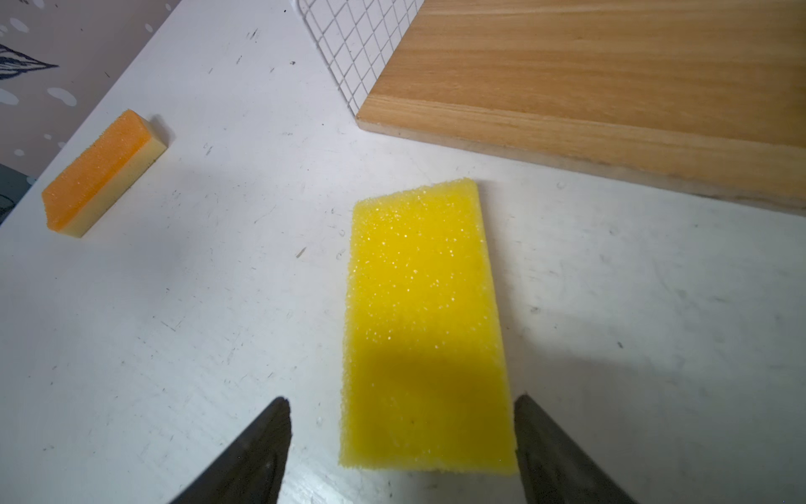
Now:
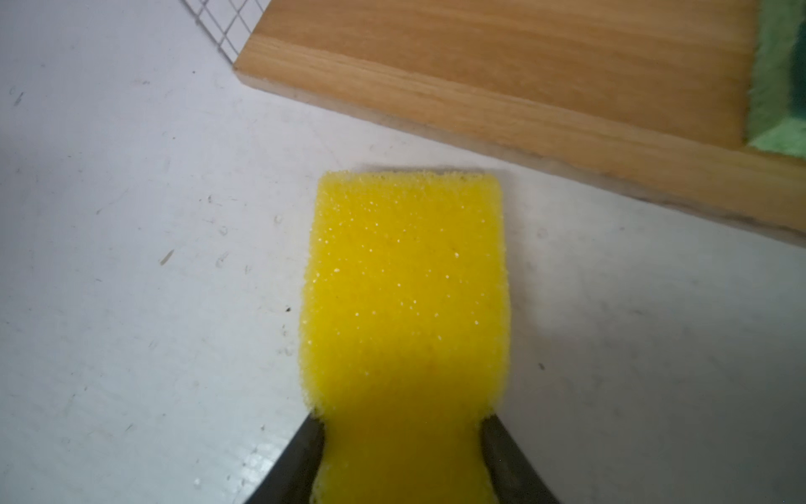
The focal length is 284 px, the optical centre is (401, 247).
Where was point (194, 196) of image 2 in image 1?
[321, 209]
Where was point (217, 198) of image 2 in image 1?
[338, 209]
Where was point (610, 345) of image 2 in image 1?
[691, 329]
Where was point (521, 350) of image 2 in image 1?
[598, 330]
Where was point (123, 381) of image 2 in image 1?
[267, 341]
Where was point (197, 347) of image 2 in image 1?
[321, 318]
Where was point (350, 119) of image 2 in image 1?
[439, 148]
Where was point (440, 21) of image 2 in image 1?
[514, 70]
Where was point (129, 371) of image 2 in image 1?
[272, 333]
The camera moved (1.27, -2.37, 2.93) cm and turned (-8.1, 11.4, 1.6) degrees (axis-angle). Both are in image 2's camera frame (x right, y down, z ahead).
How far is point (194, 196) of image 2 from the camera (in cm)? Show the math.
In image 1: (321, 209)
Lens distortion: small
Corrected for the turn = (321, 209) rotated by (8.1, -11.4, -1.6) degrees = (250, 165)
Shift in x = 250 - 194 = 56 px
Pixels from centre = 250 - 401 = -151 px
Depth = (focal length × move right - pixels from centre × move ahead) / shift = (284 × 1.27 - (-151) × 2.93) / 56 = (360.68 - (-442.43)) / 56 = 803.11 / 56 = 14.3 cm
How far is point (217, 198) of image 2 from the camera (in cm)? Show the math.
In image 1: (338, 209)
Lens distortion: small
Corrected for the turn = (338, 209) rotated by (8.1, -11.4, -1.6) degrees = (270, 166)
Shift in x = 270 - 217 = 53 px
Pixels from centre = 270 - 401 = -131 px
Depth = (focal length × move right - pixels from centre × move ahead) / shift = (284 × 1.27 - (-131) × 2.93) / 53 = (360.68 - (-383.83)) / 53 = 744.51 / 53 = 14.0 cm
